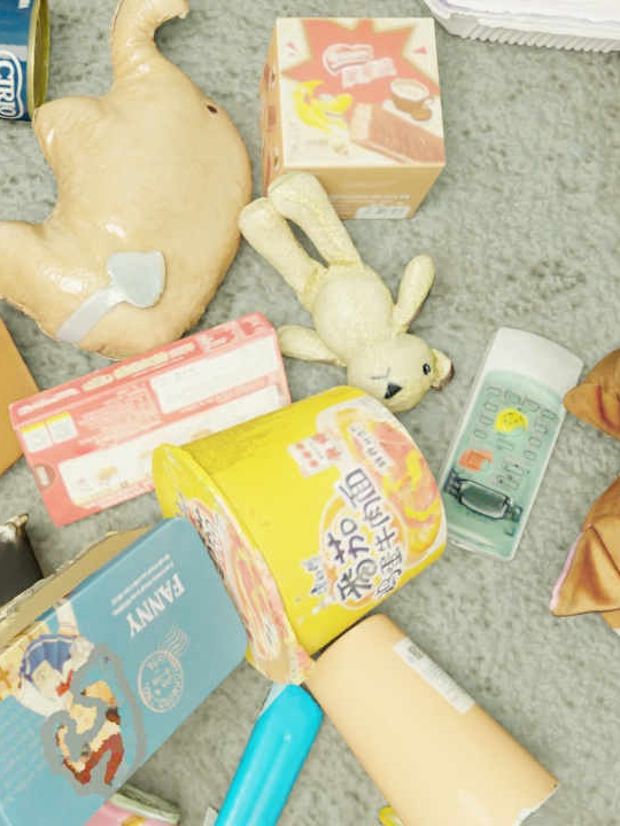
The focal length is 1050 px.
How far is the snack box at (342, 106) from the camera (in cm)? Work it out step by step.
Edge pixels: (353, 17), (353, 219)
Real size ≈ 12.1 cm
Size in the image = 219 - 17 = 202 px
Distance from the camera = focal length × real size / size in the image = 1050 × 12.1 / 202 = 62.9 cm
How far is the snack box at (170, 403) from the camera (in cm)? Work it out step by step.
Edge pixels: (26, 463), (284, 364)
Real size ≈ 15.6 cm
Size in the image = √((284 - 26)² + (463 - 364)²) = 276 px
Distance from the camera = focal length × real size / size in the image = 1050 × 15.6 / 276 = 59.3 cm
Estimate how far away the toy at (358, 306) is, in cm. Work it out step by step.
Edge pixels: (237, 223), (453, 374)
Real size ≈ 15.0 cm
Size in the image = √((453 - 237)² + (374 - 223)²) = 264 px
Distance from the camera = focal length × real size / size in the image = 1050 × 15.0 / 264 = 59.7 cm
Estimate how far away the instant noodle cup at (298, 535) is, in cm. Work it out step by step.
Edge pixels: (159, 445), (301, 682)
Real size ≈ 14.7 cm
Size in the image = √((301 - 159)² + (682 - 445)²) = 276 px
Distance from the camera = focal length × real size / size in the image = 1050 × 14.7 / 276 = 55.9 cm
